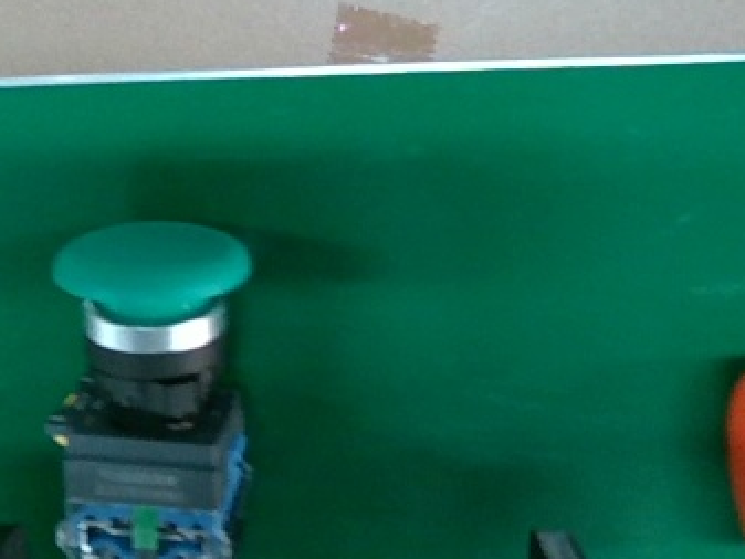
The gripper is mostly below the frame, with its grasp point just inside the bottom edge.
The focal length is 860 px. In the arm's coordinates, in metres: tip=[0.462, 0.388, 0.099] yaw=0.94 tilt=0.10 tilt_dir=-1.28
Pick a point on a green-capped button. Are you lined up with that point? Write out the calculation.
Green-capped button: at (151, 272)
Where the gripper would land: (303, 467)
Offset right in the image ≈ -0.029 m
Offset up in the image ≈ 0.051 m
Image right, in the arm's axes = (cos(yaw), sin(yaw)) = (cos(0.94), sin(0.94)) = (0.590, 0.808)
Image up, in the arm's axes = (-sin(yaw), cos(yaw)) = (-0.808, 0.590)
Move = offset right × image right + offset up × image up = -0.029 × (0.590, 0.808) + 0.051 × (-0.808, 0.590) = (-0.058, 0.007) m
Target = tip + move = (0.462, 0.388) + (-0.058, 0.007) = (0.404, 0.395) m
Distance to move = √((-0.058)² + 0.007²) = 0.058 m
Lined up (within 0.02 m)? 0.058 ≥ 0.02, so no
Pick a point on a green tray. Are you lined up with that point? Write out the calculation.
Green tray: at (505, 306)
Where the gripper would land: (303, 467)
Offset right in the image ≈ 0.046 m
Offset up in the image ≈ 0.039 m
Image right, in the arm's axes = (cos(yaw), sin(yaw)) = (cos(0.94), sin(0.94)) = (0.590, 0.808)
Image up, in the arm's axes = (-sin(yaw), cos(yaw)) = (-0.808, 0.590)
Move = offset right × image right + offset up × image up = 0.046 × (0.590, 0.808) + 0.039 × (-0.808, 0.590) = (-0.004, 0.060) m
Target = tip + move = (0.462, 0.388) + (-0.004, 0.060) = (0.458, 0.448) m
Distance to move = √((-0.004)² + 0.060²) = 0.060 m
Lined up (within 0.02 m)? 0.060 ≥ 0.02, so no
